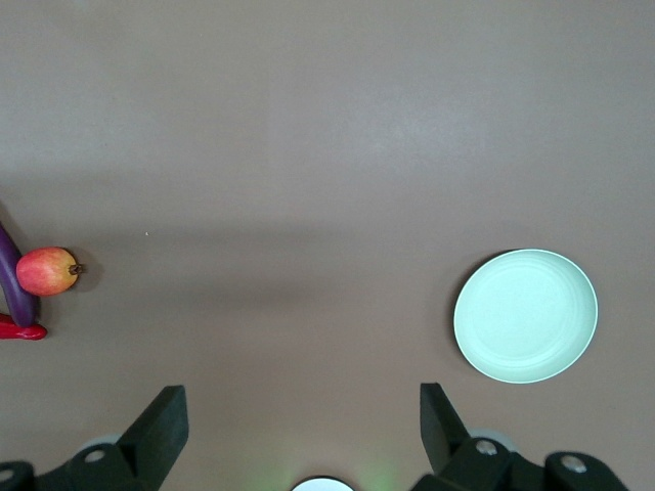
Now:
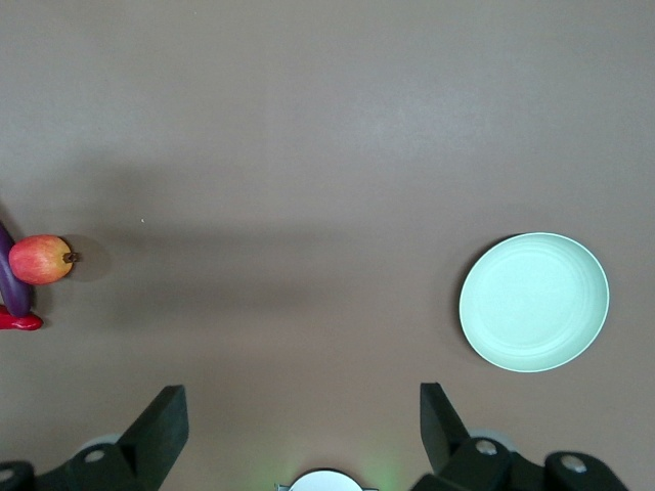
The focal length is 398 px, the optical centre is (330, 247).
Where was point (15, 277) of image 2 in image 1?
[22, 288]
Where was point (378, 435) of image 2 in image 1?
[374, 443]
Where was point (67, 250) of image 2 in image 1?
[72, 262]
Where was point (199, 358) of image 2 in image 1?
[200, 367]
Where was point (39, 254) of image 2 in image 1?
[46, 266]
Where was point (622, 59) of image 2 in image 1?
[610, 85]
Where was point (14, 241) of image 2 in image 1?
[21, 254]
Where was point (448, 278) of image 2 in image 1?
[443, 292]
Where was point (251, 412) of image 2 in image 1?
[250, 421]
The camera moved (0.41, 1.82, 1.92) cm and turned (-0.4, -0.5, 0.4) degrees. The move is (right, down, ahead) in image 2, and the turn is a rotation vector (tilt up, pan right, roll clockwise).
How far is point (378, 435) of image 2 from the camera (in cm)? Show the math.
Match in image 1: (374, 443)
Lens distortion: small
Corrected for the turn = (374, 443) rotated by (0.4, 0.5, -0.4) degrees = (379, 439)
Parallax in y = 439 − 435 = 4 px, too small to triangulate
Estimated depth ≈ 68.6 cm
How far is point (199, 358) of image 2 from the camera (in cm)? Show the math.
Match in image 1: (200, 367)
Lens distortion: small
Corrected for the turn = (200, 367) rotated by (0.4, 0.5, -0.4) degrees = (205, 365)
Parallax in y = 365 − 358 = 7 px, too small to triangulate
Estimated depth ≈ 67.4 cm
